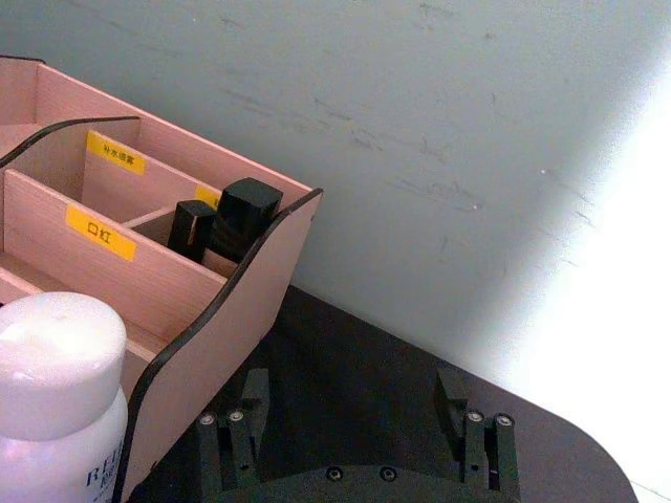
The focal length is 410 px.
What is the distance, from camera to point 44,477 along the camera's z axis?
4.44 inches

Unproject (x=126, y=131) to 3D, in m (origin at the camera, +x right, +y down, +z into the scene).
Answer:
(-0.165, -0.096, 0.327)

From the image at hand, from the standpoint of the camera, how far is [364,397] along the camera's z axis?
1.106 feet

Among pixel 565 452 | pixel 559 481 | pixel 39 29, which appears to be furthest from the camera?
pixel 39 29

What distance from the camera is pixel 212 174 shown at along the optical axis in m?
0.335

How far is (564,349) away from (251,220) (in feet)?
1.115

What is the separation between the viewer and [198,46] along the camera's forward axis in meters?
0.400

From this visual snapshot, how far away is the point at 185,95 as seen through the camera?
1.383ft

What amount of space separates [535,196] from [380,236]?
145 mm

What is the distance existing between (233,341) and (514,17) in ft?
1.062

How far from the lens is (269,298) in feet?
1.034

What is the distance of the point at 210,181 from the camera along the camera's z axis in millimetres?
337

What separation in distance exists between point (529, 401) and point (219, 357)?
33.1 cm

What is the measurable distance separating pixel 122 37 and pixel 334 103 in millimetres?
236

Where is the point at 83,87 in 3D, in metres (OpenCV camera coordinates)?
(-0.210, -0.138, 0.344)

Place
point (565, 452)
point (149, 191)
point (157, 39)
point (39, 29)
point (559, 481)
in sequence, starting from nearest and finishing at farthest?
point (149, 191) < point (559, 481) < point (565, 452) < point (157, 39) < point (39, 29)

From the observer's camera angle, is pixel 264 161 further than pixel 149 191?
Yes

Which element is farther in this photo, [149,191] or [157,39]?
[157,39]

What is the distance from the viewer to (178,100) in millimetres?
425

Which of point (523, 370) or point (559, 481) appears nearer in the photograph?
point (559, 481)

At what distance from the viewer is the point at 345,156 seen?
0.397m

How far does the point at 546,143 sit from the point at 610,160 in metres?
0.052

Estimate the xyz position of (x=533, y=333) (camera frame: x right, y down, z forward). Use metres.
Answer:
(0.197, 0.081, 0.405)
